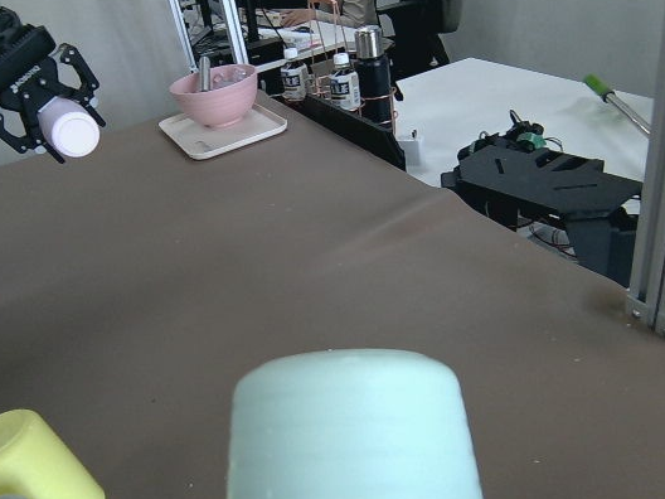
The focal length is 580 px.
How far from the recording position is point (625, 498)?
43.6 centimetres

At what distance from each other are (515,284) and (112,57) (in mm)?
1623

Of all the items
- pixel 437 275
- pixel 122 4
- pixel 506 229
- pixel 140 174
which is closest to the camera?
pixel 437 275

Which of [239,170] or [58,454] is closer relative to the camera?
[58,454]

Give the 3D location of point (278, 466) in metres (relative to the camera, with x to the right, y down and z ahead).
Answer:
(-0.011, 0.043, 0.115)

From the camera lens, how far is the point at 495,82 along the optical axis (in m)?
1.551

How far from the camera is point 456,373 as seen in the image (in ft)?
1.858

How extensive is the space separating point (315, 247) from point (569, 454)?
0.425 m

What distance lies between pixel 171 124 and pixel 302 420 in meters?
1.334

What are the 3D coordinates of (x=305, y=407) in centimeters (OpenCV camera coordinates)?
(-0.6, 3.2, 11.8)

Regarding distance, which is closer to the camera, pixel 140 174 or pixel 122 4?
pixel 140 174

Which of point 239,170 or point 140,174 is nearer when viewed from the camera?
point 239,170

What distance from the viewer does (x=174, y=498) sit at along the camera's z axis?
1.616ft

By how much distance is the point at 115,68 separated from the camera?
1858 millimetres

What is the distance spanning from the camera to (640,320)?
57.9 centimetres

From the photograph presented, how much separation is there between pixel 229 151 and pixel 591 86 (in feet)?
2.626

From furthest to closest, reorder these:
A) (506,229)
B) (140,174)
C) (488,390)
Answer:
(140,174) → (506,229) → (488,390)

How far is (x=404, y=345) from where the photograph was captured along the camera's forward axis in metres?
0.610

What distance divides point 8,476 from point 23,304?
0.510 metres

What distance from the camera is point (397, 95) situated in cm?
132.3

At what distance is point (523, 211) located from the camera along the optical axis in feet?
2.606

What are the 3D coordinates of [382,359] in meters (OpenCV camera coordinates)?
(0.011, 0.023, 0.125)

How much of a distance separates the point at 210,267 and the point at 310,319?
0.655 ft
